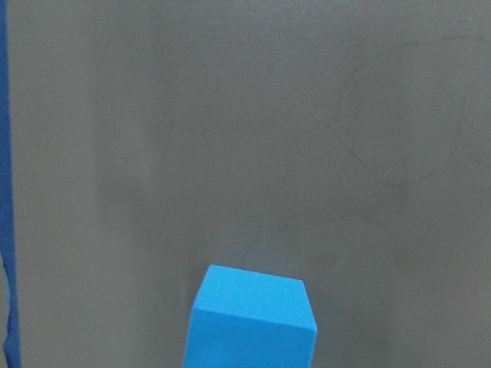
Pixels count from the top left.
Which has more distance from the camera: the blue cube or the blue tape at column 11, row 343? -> the blue tape
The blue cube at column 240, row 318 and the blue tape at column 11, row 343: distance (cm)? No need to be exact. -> 15 centimetres
